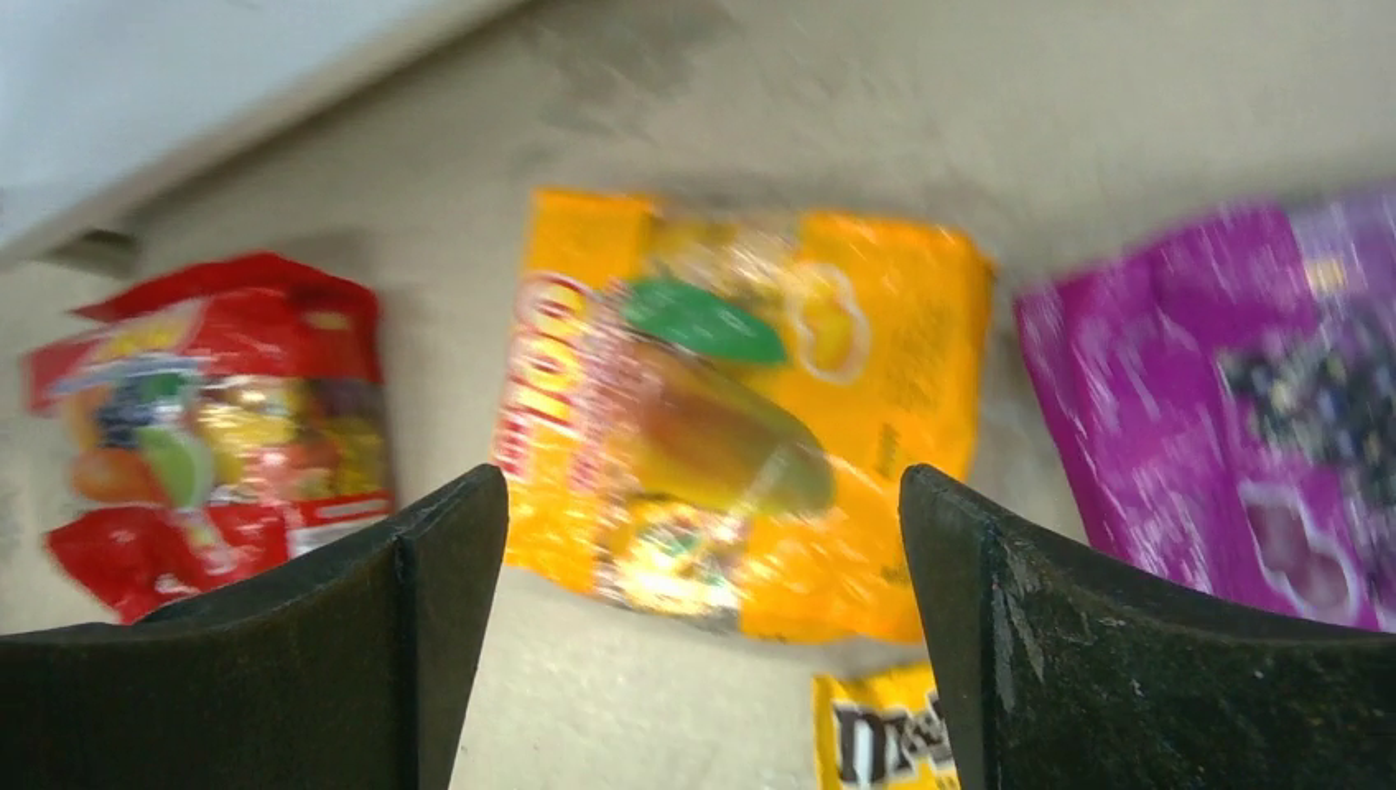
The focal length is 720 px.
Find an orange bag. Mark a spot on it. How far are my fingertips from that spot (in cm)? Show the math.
Where the fingertips would meet: pixel (703, 480), depth: about 15.0 cm
Orange bag: pixel (743, 354), depth: about 22.0 cm
Ahead = object depth - fingertip depth = 22.0 - 15.0 = 7.0 cm
Right of the fingertips: about 1.1 cm
Down from the fingertips: about -3.1 cm
Distance = sqrt(ahead^2 + right^2 + down^2) = sqrt(7.0^2 + 1.1^2 + (-3.1)^2) = 7.7 cm
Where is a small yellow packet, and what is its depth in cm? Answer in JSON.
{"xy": [879, 724], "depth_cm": 24.5}
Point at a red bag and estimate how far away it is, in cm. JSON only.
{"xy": [216, 395], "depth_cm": 26.9}
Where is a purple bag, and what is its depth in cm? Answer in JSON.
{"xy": [1209, 349], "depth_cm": 19.8}
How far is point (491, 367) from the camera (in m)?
0.317
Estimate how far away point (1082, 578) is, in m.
0.086
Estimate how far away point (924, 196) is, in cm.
26.9
